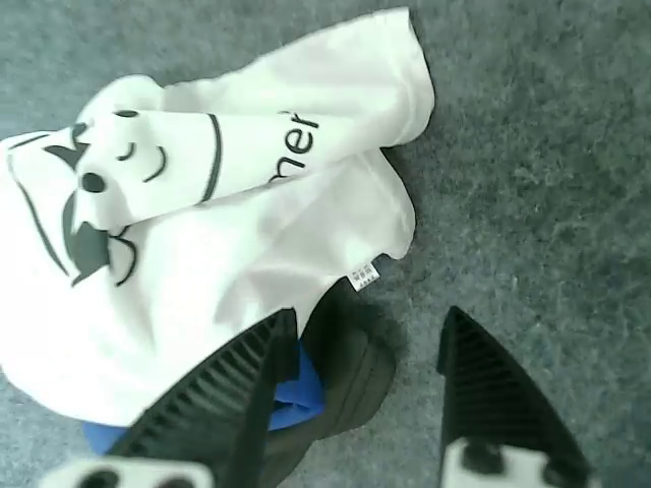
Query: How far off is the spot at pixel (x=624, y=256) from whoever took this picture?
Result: 0.222m
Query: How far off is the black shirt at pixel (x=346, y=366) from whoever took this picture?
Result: 0.217m
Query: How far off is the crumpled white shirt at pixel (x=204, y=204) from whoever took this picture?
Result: 0.196m
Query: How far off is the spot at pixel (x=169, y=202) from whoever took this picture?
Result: 0.193m
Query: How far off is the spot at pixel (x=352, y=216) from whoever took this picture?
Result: 0.210m
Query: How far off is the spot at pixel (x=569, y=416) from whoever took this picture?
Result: 0.229m
